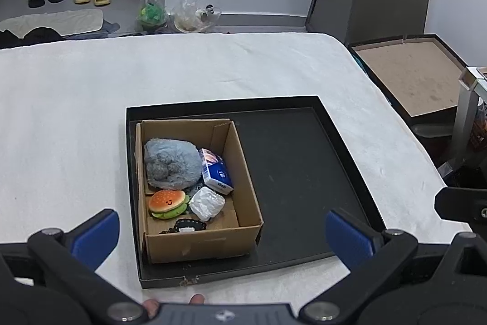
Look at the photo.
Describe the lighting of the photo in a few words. Bright, fairly even indoor lighting
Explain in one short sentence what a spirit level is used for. A spirit level is used to check whether a surface is perfectly horizontal or vertical.
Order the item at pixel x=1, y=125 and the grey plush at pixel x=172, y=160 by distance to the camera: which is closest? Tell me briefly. Looks like the grey plush.
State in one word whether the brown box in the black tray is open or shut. Open
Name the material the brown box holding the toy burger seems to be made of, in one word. Cardboard
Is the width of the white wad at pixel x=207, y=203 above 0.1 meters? no
